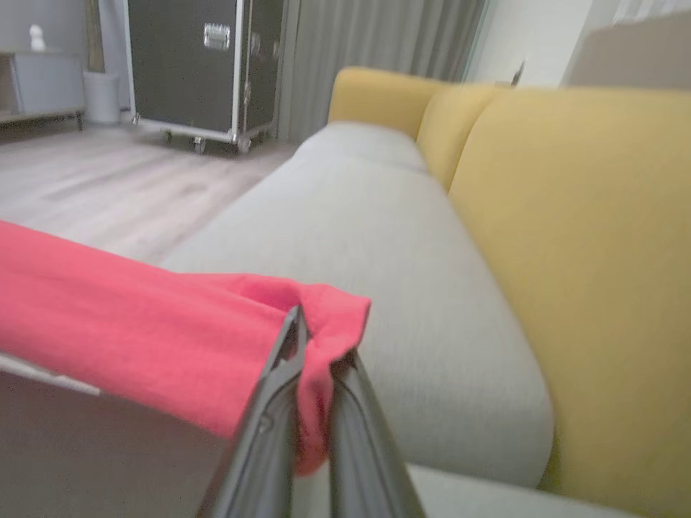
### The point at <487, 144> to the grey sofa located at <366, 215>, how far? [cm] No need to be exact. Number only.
51

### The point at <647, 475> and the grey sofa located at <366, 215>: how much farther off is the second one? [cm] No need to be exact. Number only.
41

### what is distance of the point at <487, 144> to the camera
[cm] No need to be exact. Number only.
105

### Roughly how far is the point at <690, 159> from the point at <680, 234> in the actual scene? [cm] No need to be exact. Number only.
9

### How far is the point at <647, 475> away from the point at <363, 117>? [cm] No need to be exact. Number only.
236

